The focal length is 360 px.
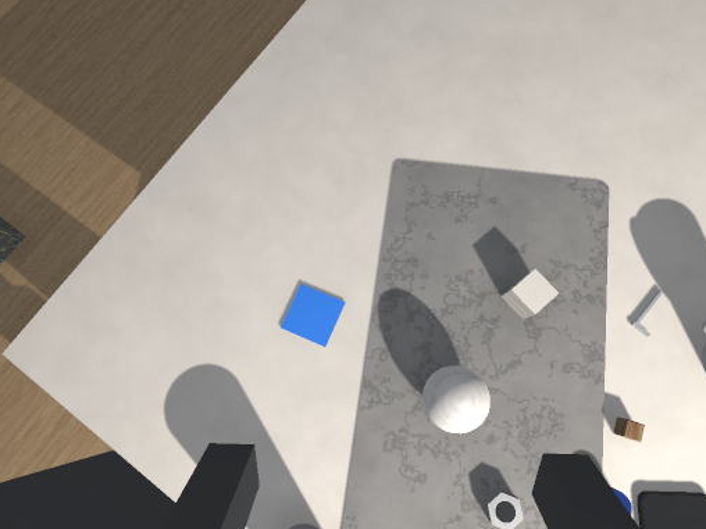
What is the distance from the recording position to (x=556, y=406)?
14.57 inches

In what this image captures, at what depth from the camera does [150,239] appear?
474 mm

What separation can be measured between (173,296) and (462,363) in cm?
35.1

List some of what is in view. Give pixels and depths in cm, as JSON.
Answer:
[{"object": "tile", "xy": [313, 315], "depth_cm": 42.2}, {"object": "cube", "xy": [530, 295], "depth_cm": 37.4}, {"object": "nut", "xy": [510, 515], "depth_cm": 33.5}, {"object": "block", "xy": [628, 429], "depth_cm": 34.3}, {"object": "ball", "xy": [456, 399], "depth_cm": 32.1}, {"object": "hex key", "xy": [645, 311], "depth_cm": 38.9}]

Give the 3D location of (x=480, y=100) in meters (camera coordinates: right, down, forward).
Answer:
(0.169, -0.208, 0.492)

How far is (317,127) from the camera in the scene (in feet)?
1.644

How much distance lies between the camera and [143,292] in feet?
1.488

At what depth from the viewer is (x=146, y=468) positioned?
391 millimetres

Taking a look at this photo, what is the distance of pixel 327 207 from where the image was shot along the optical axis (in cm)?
46.6

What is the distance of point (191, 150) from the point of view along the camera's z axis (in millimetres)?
507

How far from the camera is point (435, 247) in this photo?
43.6cm

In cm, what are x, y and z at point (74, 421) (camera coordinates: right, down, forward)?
(-92.6, 53.7, 121.3)

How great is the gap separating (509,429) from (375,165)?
1.148 ft

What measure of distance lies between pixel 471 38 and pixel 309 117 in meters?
0.246
